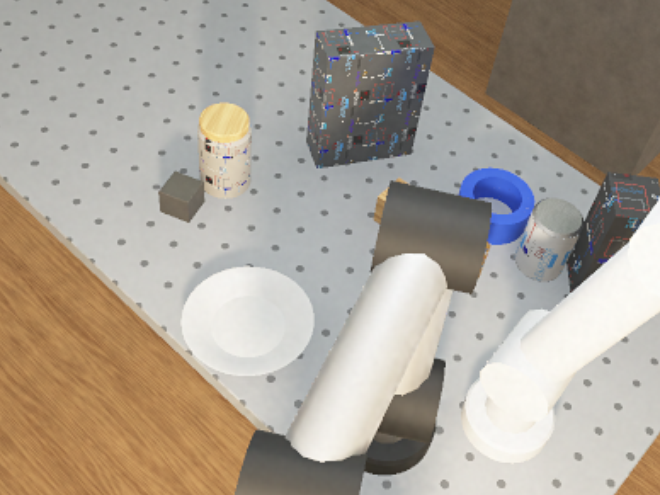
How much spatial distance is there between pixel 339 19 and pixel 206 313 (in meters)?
0.69

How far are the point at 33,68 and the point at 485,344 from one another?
850 millimetres

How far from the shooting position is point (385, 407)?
80.8cm

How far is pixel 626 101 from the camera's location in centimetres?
250.5

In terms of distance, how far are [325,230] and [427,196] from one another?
16.96 inches

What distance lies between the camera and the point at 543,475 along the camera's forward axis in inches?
41.01

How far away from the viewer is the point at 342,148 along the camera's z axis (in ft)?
4.31

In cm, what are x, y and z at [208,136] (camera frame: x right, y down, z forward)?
(-16.6, -15.2, 118.5)

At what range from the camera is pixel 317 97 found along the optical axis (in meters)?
1.25

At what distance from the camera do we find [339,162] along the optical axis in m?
1.33

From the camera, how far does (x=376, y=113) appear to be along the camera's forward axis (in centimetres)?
127.2

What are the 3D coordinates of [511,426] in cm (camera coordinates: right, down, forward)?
(22.0, 21.7, 102.3)

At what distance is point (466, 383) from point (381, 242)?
365 mm

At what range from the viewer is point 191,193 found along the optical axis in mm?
1220
